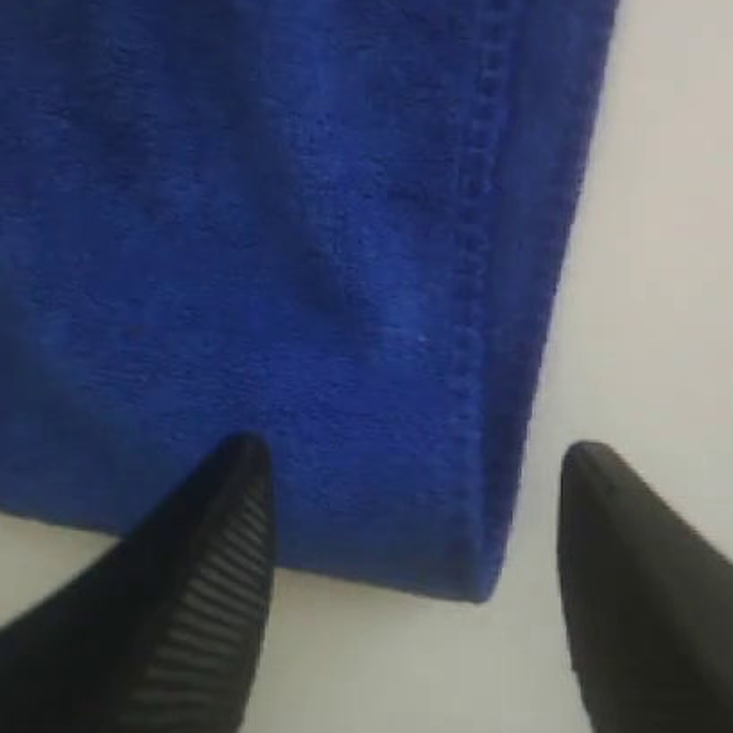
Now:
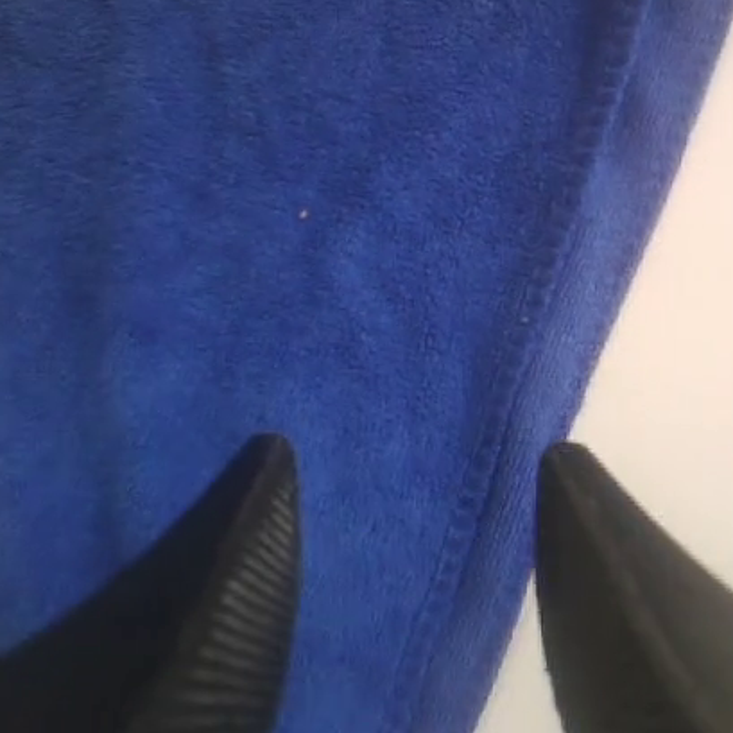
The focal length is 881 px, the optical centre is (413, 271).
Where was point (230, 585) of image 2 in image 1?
on the gripper
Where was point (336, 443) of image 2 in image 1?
[344, 81]
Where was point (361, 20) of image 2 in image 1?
out of view
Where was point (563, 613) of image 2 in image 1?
on the gripper
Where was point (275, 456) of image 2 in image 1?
on the gripper
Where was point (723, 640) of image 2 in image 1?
on the gripper
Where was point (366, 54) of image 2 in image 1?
out of view
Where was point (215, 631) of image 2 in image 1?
on the gripper
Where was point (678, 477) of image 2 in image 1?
out of view
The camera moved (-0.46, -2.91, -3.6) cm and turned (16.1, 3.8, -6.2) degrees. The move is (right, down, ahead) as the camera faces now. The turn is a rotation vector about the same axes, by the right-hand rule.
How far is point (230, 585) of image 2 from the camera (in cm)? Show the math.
Same point in image 1: it moves with the camera, so can't triangulate
Depth by eye: about 8.2 cm
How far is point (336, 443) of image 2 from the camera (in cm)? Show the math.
Same point in image 1: (344, 81)
Lens distortion: small
Corrected for the turn = (344, 81) rotated by (-16.1, -3.8, 6.2) degrees = (294, 321)
Parallax in y = 321 - 443 = -122 px
Pixels from centre = 321 - 271 = 50 px
Depth = (focal length * move down - pixels from centre * move ahead) / parallax = (881 * (-2.91) - 50 * (-3.6)) / (-122) = (-2563.71 - (-180)) / (-122) = -2383.71 / (-122) = 19.5 cm
